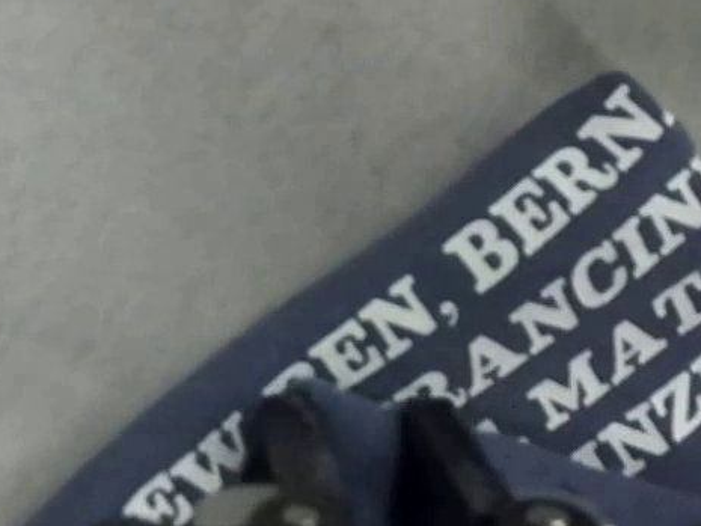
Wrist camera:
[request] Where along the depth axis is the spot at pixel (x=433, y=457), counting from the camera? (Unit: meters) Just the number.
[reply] 0.155
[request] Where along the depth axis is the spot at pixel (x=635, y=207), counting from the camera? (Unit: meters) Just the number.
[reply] 0.187
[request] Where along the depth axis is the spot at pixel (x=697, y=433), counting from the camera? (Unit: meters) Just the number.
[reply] 0.194
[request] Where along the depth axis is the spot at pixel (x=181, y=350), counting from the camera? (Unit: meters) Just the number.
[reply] 0.173
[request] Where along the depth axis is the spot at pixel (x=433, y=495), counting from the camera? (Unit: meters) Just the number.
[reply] 0.156
